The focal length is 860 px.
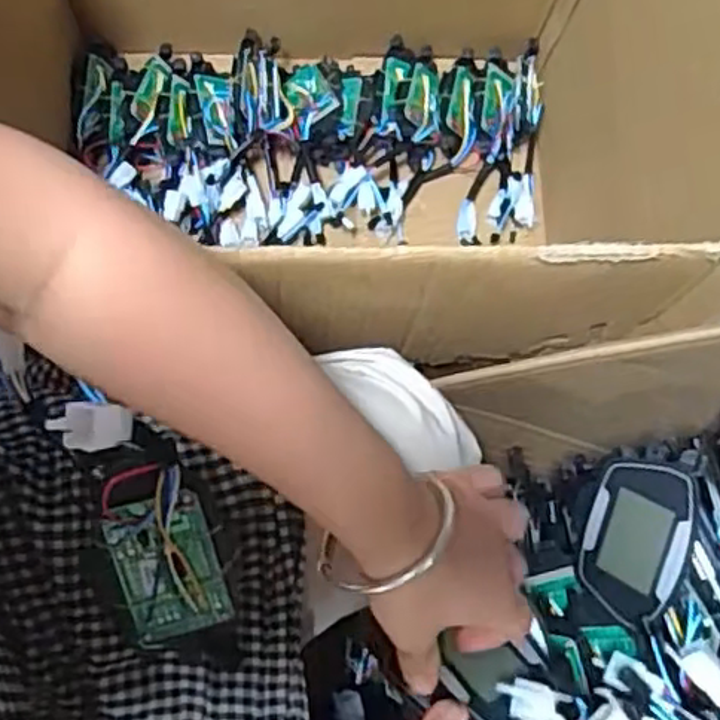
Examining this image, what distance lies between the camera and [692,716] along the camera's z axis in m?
0.489

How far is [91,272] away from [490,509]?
0.887 ft

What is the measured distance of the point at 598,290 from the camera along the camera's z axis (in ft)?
1.746

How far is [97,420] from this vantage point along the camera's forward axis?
1.080 ft

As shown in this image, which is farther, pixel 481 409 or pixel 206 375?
pixel 481 409

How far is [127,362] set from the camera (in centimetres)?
33.7

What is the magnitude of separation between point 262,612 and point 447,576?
10.4cm

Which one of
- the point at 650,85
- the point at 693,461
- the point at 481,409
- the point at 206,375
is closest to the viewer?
the point at 206,375

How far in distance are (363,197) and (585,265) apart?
42.5 cm

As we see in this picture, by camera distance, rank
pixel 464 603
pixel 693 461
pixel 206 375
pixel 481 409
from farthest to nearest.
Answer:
pixel 481 409
pixel 693 461
pixel 464 603
pixel 206 375

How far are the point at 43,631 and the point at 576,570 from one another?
306 mm

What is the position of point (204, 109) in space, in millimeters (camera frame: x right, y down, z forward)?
(-165, -267, 897)

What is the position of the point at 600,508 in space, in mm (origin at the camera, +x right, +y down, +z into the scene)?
(142, 87, 524)

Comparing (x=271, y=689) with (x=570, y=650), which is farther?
(x=570, y=650)

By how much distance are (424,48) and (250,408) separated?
2.293 feet

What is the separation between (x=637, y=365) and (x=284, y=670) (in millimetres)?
252

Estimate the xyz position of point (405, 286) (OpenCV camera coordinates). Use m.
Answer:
(0.027, -0.044, 0.515)

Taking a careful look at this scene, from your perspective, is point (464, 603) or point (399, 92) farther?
point (399, 92)

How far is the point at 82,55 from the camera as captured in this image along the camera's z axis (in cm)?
90.6

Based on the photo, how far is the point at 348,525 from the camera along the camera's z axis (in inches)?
15.61

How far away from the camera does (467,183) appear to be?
3.102 ft

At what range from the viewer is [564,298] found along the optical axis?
0.538 m

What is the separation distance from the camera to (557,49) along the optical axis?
89.6 centimetres
